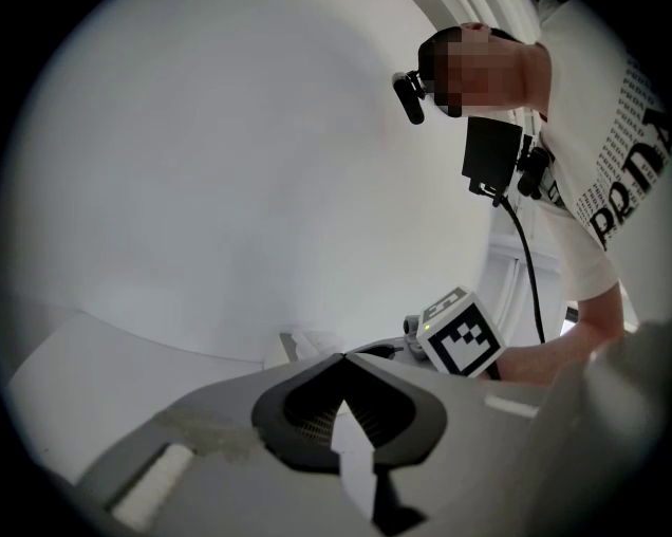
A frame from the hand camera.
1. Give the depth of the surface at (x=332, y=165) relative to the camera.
Depth: 253 mm.
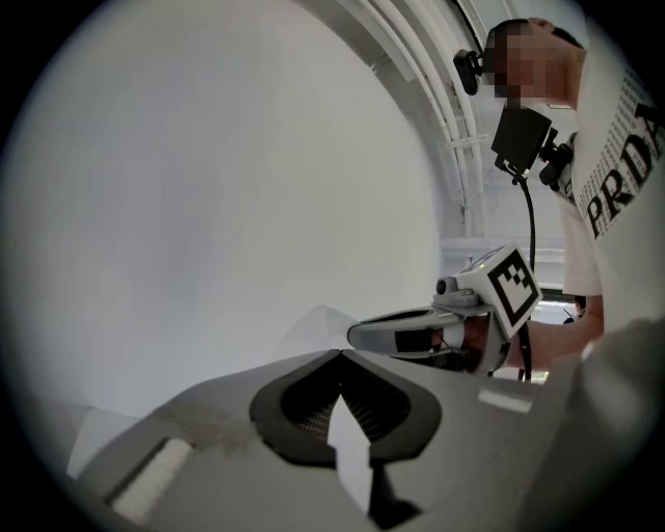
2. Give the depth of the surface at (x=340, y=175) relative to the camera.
Depth: 483 mm.
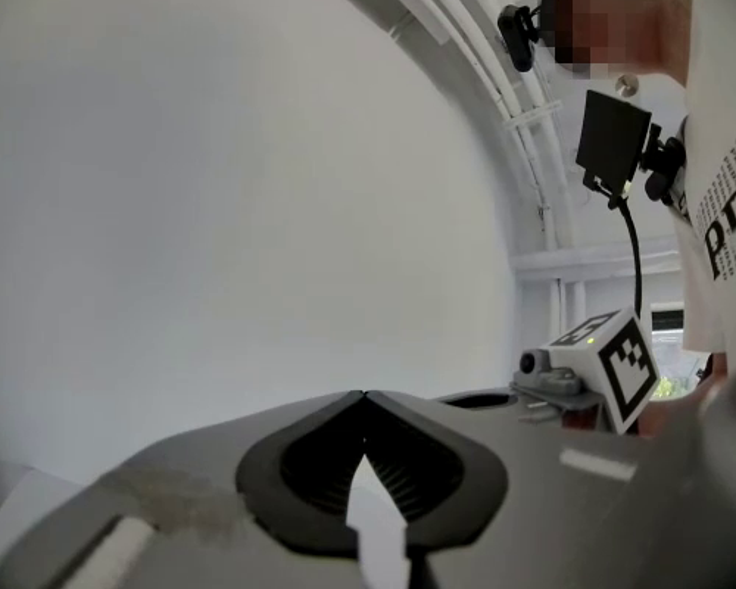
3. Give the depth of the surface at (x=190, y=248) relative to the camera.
Depth: 324 mm.
